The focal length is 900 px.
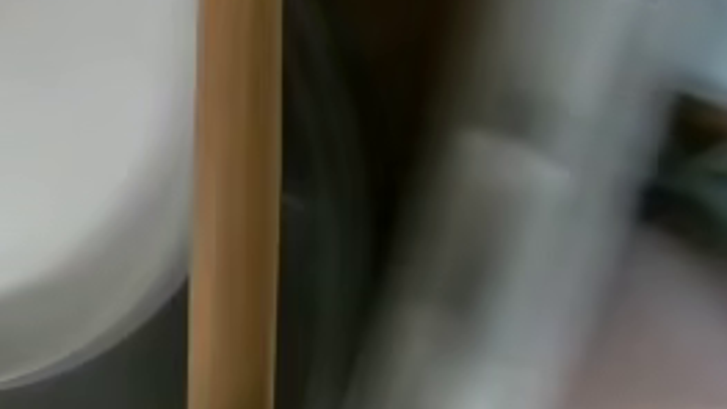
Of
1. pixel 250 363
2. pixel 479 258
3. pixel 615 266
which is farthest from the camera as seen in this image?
pixel 615 266

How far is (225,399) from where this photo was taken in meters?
0.079

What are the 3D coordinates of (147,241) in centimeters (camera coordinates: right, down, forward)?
(-5.8, 1.0, 23.8)

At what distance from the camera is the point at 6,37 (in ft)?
0.761

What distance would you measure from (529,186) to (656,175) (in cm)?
9.8

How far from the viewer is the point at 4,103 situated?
0.779ft

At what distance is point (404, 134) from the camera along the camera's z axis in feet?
0.815

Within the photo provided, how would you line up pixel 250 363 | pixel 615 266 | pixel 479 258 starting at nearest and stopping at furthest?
pixel 250 363 → pixel 479 258 → pixel 615 266

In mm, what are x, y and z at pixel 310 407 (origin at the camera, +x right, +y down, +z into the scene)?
(-16, 56, 255)

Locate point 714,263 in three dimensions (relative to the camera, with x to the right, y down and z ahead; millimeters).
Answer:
(80, 13, 226)

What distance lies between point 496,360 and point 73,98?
139 millimetres

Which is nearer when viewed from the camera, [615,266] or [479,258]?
[479,258]

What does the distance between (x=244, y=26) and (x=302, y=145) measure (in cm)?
15.9

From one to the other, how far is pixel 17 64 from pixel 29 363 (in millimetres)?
84

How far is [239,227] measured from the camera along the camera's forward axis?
0.079 meters

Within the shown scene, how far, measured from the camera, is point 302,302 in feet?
0.828

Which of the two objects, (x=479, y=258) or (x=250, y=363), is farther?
(x=479, y=258)

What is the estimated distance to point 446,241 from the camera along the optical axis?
0.652 feet

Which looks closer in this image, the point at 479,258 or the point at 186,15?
the point at 479,258

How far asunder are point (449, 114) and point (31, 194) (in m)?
0.119

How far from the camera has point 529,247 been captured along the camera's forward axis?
155 mm

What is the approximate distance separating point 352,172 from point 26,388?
4.77 inches

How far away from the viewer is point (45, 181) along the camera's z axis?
0.245 m
